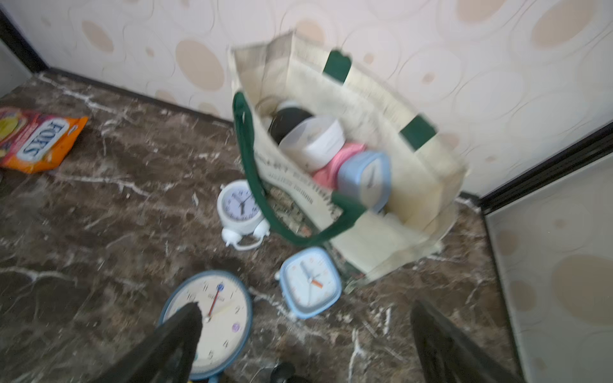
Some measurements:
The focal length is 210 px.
Prompt: can u tell if the white clock seen at (239, 212) is left or right of gripper
Response: left

Prompt: What is the current distance between the fingertips and the round blue-rimmed clock seen at (220, 294)? I need it in meters.
Response: 0.277

Prompt: How far ahead of the fingertips is the white clock seen at (239, 212), measured along the gripper's pointing direction? I need it in meters.
Response: 0.269

Prompt: I need to line up with the light blue alarm clock seen at (309, 278). How far sideways? I need it in meters.
Response: right 0.006

Prompt: Camera distance of the light blue alarm clock seen at (309, 278)? I need it in meters.
Response: 0.351

